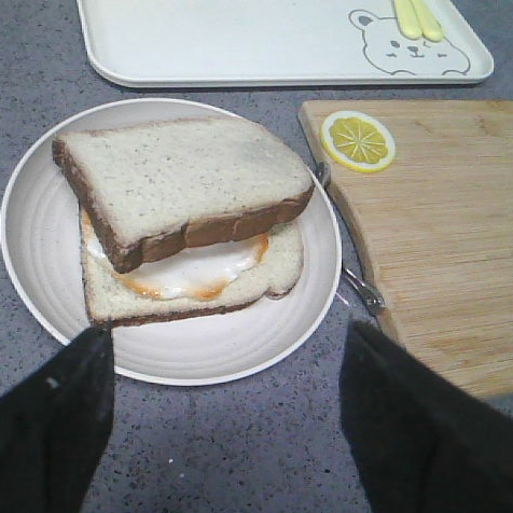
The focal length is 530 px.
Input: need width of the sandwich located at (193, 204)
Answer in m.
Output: 0.129 metres
